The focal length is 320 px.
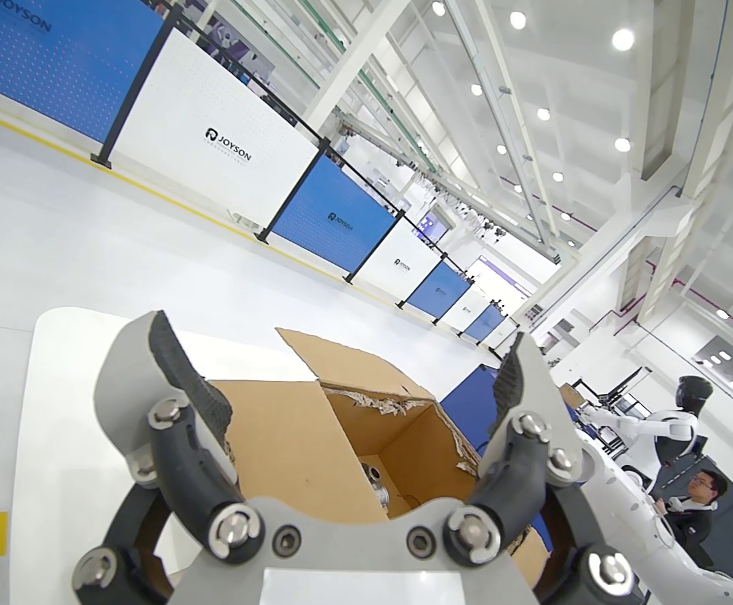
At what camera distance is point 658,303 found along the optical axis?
989.2 cm

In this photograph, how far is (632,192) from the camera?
660.4 cm

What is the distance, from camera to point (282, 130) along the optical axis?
2.691 metres

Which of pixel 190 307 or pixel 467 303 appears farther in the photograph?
pixel 467 303

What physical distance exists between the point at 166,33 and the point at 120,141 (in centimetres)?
76.9

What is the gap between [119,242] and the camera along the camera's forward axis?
63.50 inches

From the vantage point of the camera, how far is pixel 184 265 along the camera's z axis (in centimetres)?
188.2

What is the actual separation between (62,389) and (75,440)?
0.203ft

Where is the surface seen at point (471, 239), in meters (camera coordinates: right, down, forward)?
(2.919, -1.738, 9.089)

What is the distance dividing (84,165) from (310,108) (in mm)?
1881

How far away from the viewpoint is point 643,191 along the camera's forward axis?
21.349 feet

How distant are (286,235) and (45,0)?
7.507 feet

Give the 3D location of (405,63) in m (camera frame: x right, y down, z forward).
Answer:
(0.868, -5.329, 7.231)

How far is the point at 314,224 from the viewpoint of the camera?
345.1 centimetres

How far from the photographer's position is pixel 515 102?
6.454 m

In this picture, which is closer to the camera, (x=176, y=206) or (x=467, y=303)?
(x=176, y=206)
